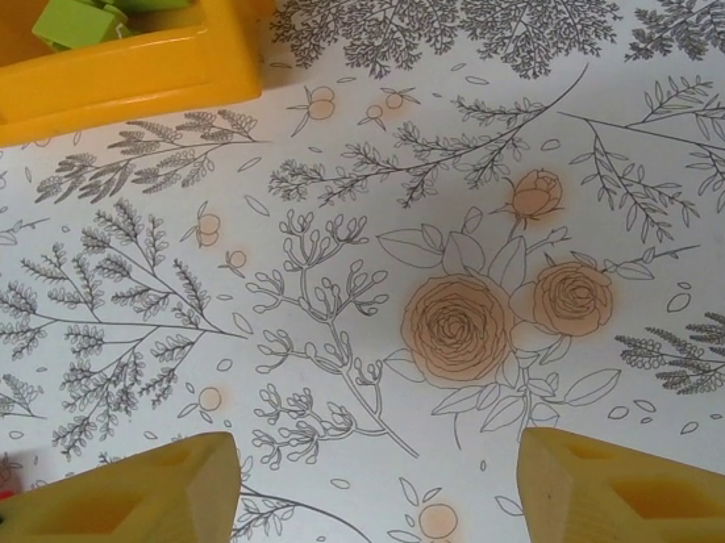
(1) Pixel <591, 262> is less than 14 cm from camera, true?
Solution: no
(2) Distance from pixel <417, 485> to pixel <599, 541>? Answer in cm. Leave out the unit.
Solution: 12.1
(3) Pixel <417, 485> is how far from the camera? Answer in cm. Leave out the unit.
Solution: 17.7
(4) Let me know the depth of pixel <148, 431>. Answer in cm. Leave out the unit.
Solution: 20.1
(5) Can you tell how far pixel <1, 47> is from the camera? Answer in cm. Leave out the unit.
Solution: 20.8
